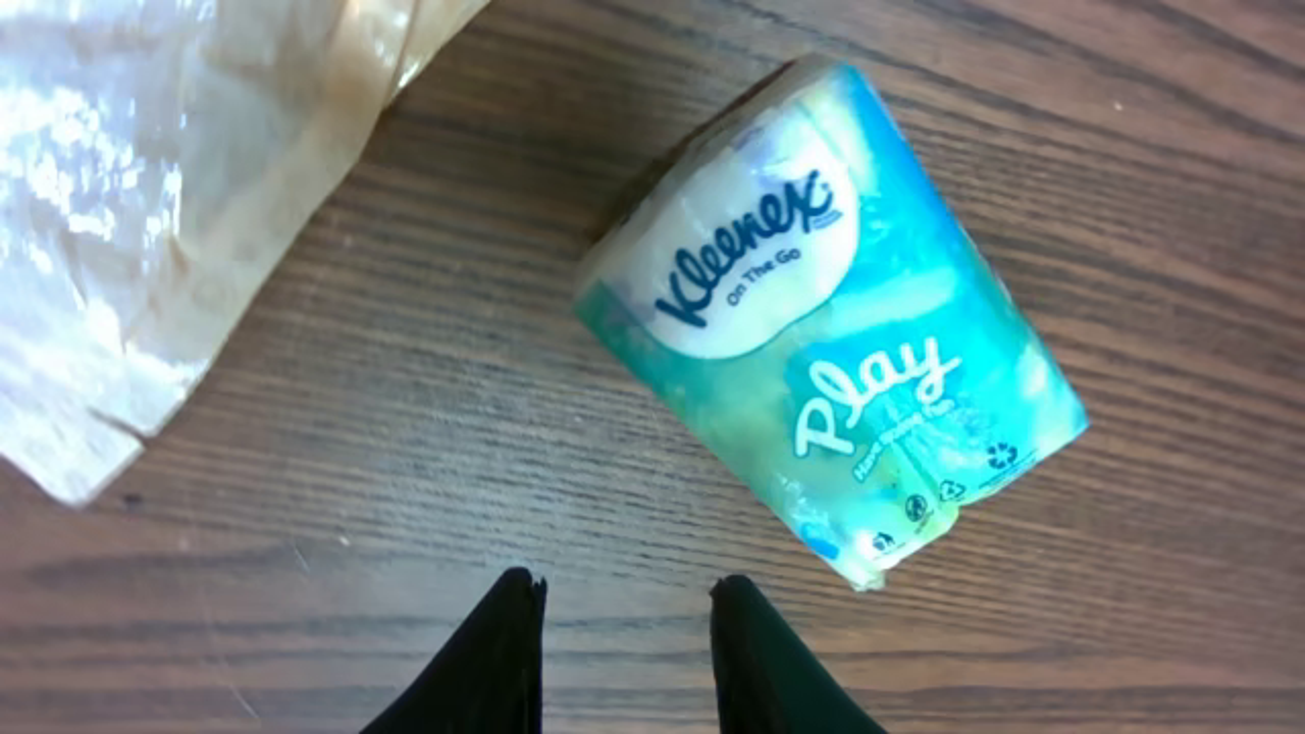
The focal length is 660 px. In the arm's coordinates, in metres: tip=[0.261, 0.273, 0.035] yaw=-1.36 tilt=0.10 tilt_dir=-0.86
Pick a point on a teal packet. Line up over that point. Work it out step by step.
Teal packet: pixel (790, 294)
Going straight down, the gripper lands at: (629, 458)
Error right in the picture ~ 0.020 m
Error up in the picture ~ 0.043 m
Picture right, in the arm's axes = (cos(yaw), sin(yaw)) = (cos(-1.36), sin(-1.36)) = (0.209, -0.978)
Picture up, in the arm's axes = (-sin(yaw), cos(yaw)) = (0.978, 0.209)
Move = error right * picture right + error up * picture up = 0.020 * (0.209, -0.978) + 0.043 * (0.978, 0.209) = (0.046, -0.011) m
Goal = tip + move = (0.261, 0.273) + (0.046, -0.011) = (0.307, 0.262) m
Length of the move = sqrt(0.046**2 + (-0.011)**2) = 0.047 m
Already lined up (within 0.02 m)? 0.047 >= 0.02, so no
